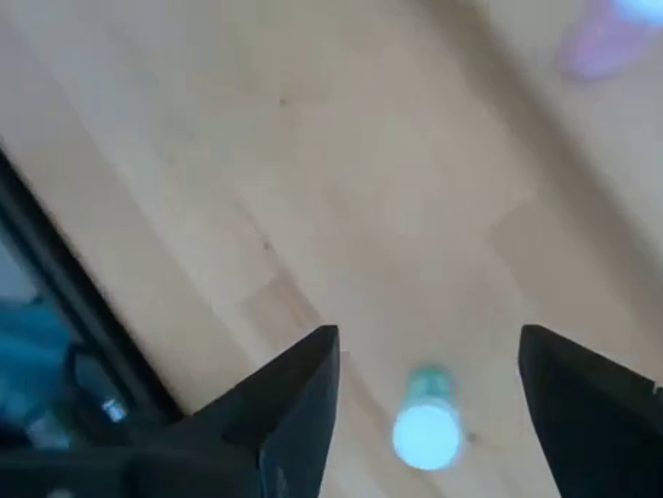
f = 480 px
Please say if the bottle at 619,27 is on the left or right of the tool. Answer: right
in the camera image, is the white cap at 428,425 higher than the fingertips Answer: no
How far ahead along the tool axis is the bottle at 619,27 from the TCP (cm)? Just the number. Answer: 9.4
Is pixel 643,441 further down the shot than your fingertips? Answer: yes
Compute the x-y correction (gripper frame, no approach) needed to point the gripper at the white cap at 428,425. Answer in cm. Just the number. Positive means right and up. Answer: (0.1, -6.9)
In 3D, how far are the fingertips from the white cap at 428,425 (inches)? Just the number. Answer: 3.6
